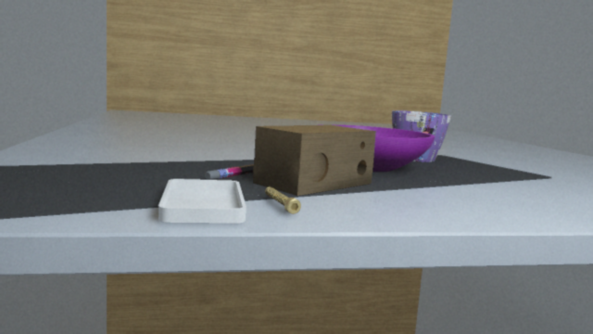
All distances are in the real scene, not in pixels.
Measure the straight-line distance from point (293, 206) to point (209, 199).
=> 72 mm
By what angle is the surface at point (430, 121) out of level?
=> 84 degrees
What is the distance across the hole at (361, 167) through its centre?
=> 17 mm
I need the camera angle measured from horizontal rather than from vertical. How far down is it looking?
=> 9 degrees
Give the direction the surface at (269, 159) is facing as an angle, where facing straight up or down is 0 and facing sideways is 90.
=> 90 degrees
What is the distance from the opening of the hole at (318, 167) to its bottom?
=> 4 mm
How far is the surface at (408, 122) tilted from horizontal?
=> 82 degrees
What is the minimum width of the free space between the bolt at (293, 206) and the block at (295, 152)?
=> 25 mm
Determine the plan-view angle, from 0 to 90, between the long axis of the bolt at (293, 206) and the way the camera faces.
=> 25 degrees
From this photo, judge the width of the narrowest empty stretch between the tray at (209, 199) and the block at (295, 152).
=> 41 mm
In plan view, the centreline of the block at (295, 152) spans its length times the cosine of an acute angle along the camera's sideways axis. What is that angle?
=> 45 degrees
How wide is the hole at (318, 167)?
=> 29 mm
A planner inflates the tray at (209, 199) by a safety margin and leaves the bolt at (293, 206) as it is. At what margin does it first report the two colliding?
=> 23 mm
